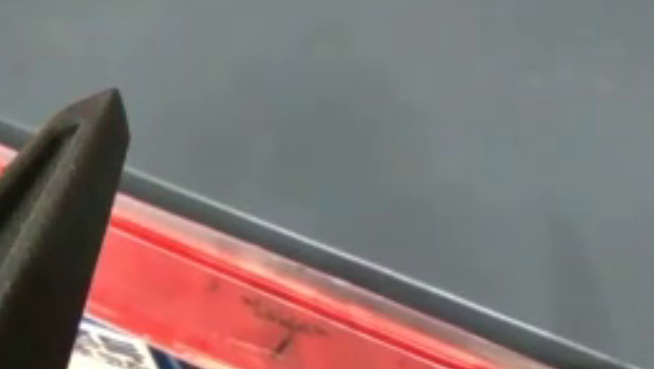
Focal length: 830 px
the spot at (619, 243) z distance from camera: 236 mm
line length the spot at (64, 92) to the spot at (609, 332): 179 mm
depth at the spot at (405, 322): 230 mm
